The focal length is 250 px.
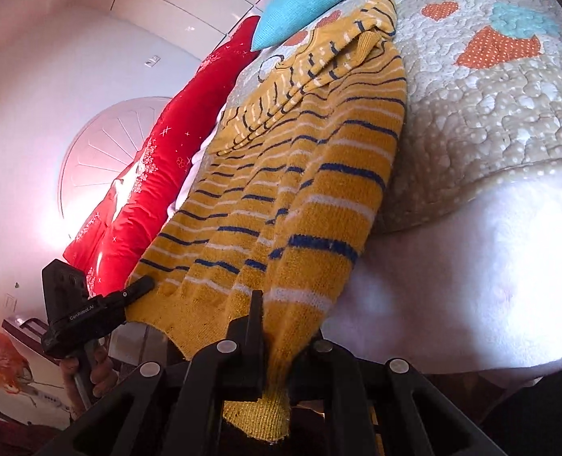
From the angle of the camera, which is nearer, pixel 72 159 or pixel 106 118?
pixel 72 159

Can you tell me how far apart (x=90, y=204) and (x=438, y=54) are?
1.654 meters

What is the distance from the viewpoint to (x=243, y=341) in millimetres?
82

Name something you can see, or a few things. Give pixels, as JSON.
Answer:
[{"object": "sweater", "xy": [312, 181]}]

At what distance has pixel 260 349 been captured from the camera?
0.252 ft

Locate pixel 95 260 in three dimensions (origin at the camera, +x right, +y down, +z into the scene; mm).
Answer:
(-643, 110, 675)

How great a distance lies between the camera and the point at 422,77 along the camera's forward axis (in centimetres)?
15.9

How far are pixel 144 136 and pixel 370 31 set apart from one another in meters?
1.745

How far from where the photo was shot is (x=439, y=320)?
0.101 meters

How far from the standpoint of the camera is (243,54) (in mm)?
858

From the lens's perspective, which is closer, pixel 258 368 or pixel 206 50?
pixel 258 368

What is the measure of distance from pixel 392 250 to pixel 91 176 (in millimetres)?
1675

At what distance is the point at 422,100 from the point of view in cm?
15.4

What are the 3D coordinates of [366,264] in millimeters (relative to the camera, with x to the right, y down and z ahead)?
(55, 23, 151)

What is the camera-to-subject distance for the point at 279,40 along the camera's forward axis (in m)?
0.586

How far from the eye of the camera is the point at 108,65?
136.9cm

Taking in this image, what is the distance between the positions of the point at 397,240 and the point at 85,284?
0.388m

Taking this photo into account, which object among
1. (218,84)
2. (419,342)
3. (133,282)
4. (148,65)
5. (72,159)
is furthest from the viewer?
(148,65)
